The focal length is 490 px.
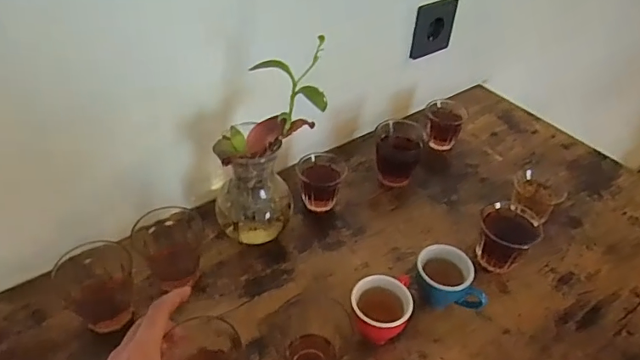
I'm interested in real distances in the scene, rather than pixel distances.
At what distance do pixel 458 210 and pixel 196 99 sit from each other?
0.390 meters

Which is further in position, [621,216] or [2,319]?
[621,216]

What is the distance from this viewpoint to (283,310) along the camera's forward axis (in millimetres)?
568

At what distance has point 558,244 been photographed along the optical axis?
67.5 centimetres

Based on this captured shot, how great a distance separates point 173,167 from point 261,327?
0.232m

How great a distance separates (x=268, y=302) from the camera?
57.8 centimetres

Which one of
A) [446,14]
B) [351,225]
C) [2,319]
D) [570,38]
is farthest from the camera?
[570,38]

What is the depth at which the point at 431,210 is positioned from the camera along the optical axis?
706 mm

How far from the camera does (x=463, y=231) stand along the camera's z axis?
0.669 meters

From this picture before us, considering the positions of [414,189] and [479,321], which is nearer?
[479,321]

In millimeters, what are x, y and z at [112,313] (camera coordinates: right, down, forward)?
(-227, 146, 538)

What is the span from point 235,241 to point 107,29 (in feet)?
0.971

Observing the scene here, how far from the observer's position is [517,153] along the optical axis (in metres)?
0.805

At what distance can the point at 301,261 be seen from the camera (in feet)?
2.057

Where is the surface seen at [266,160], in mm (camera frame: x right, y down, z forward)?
(-62, -22, 572)

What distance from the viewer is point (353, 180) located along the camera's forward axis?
760 millimetres

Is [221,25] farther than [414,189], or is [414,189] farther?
[414,189]

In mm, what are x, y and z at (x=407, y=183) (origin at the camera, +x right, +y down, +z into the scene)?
(133, 6, 741)

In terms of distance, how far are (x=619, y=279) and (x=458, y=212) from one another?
21.3cm

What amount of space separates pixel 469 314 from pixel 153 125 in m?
0.441

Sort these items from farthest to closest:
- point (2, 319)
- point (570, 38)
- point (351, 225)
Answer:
point (570, 38) > point (351, 225) > point (2, 319)

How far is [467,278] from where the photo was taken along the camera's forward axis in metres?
0.554

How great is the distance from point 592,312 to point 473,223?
0.576 ft
